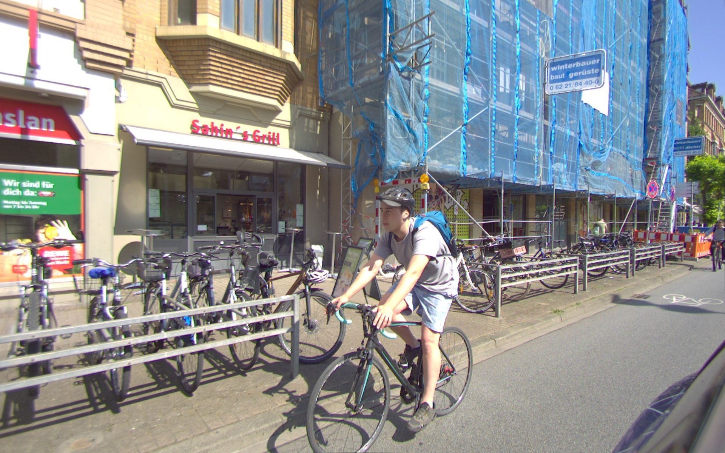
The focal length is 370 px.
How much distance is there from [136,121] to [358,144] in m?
5.07

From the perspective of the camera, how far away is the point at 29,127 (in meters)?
5.77

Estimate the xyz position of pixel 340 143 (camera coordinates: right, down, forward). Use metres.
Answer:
(-0.50, -2.17, 10.72)

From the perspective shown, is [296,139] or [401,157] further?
[296,139]

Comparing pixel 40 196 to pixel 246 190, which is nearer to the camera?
pixel 40 196

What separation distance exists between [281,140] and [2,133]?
18.2 feet

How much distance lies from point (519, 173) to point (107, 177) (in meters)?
10.6

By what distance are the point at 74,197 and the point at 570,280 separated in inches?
411

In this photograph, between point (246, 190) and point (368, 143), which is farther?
point (246, 190)

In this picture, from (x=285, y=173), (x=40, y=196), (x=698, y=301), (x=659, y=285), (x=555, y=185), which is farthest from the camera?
(x=555, y=185)

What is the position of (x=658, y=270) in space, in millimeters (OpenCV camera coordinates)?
(9225, 1419, 11487)

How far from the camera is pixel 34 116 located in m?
5.80

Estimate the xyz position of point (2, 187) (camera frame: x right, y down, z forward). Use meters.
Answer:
(-5.30, -0.50, 5.59)

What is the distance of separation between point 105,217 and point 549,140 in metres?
12.6

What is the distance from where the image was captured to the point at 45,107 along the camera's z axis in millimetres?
5889

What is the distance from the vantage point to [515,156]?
11120 mm

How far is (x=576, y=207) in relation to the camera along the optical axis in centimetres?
1904

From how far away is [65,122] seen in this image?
6.04 m

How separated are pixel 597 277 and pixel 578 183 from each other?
5582mm

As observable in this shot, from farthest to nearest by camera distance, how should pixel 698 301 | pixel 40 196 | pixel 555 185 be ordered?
pixel 555 185 → pixel 698 301 → pixel 40 196

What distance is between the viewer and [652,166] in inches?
906

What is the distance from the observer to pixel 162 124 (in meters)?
8.18

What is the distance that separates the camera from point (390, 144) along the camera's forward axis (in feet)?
25.9
